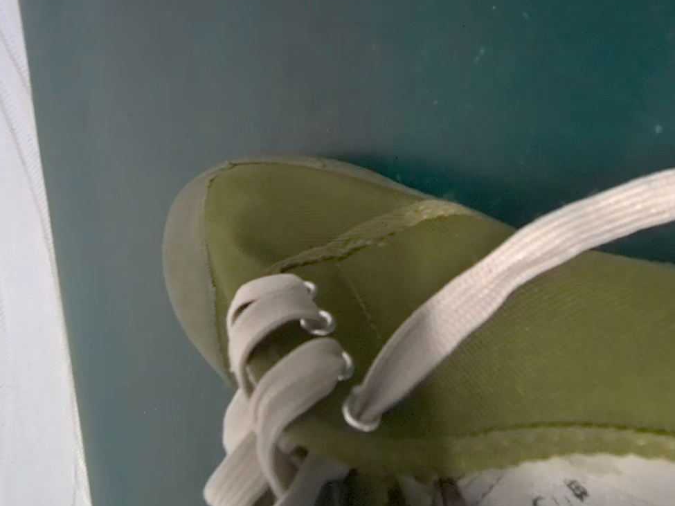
### what's the real distance the surface at x=419, y=145 to the surface at x=40, y=318
Answer in inches. A rough figure will do. Return JSON.
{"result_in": 13}

### What distance is the surface at x=397, y=480 from the camera at, in inches? A rough figure will do. Return JSON.
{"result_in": 4}

### Distance of the surface at x=52, y=109 from the lens, in inches? A rough figure will do. Return JSON.
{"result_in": 12}

### The surface at x=109, y=269 vs the surface at x=21, y=230: is the first one nearer the camera? Return JSON.
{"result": true}

### Estimate depth: the surface at x=419, y=145. Answer in inches. A rough figure will do. Return JSON.
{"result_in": 6}

